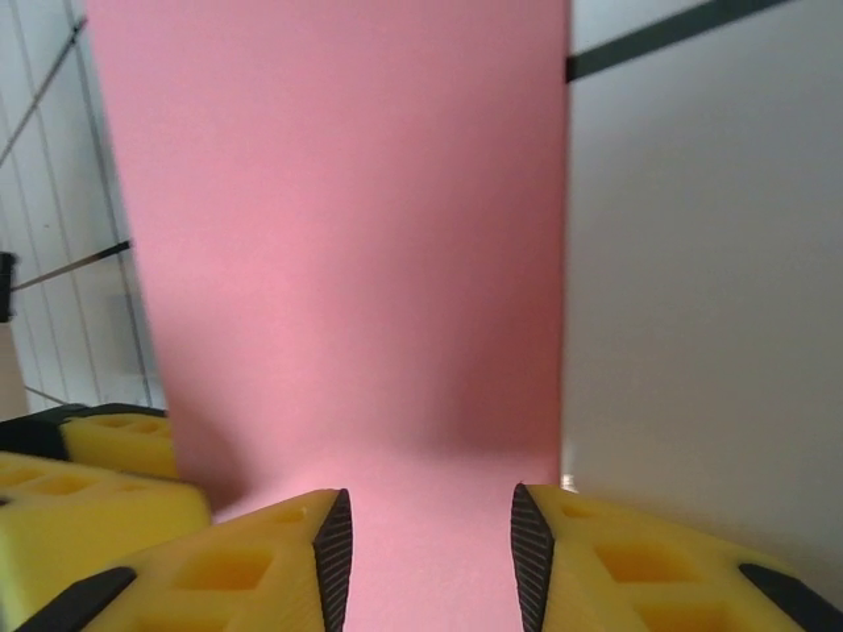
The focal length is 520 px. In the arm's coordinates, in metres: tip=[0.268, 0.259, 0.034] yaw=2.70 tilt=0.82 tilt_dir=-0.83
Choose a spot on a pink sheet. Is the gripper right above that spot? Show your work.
Pink sheet: pixel (340, 167)
Where the gripper would land: (499, 476)
Offset right in the image ≈ -0.030 m
Offset up in the image ≈ 0.063 m
Image right, in the arm's axes = (cos(yaw), sin(yaw)) = (cos(2.70), sin(2.70)) = (-0.904, 0.427)
Image up, in the arm's axes = (-sin(yaw), cos(yaw)) = (-0.427, -0.904)
Move = offset right × image right + offset up × image up = -0.030 × (-0.904, 0.427) + 0.063 × (-0.427, -0.904) = (0.000, -0.070) m
Target = tip + move = (0.268, 0.259) + (0.000, -0.070) = (0.268, 0.189) m
Length of the move = √(0.000² + (-0.070)²) = 0.070 m
Lined up (within 0.02 m)? 0.070 ≥ 0.02, so no
